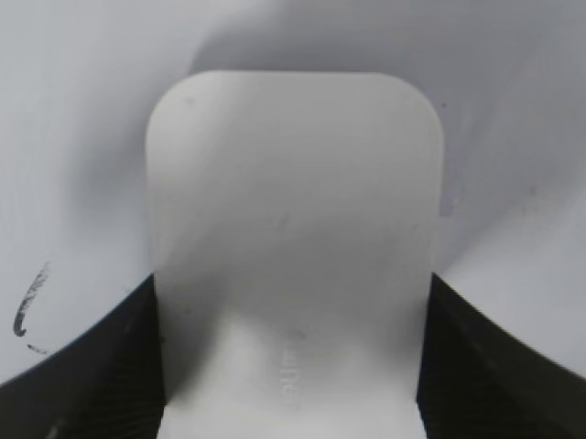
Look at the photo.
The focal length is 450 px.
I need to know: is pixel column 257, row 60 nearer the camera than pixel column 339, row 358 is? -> No
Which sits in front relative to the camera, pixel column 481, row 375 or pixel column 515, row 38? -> Pixel column 481, row 375
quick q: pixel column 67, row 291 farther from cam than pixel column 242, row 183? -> Yes
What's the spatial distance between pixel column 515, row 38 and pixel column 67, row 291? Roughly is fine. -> 6 in
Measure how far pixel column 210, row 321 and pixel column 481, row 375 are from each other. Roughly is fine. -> 2 in
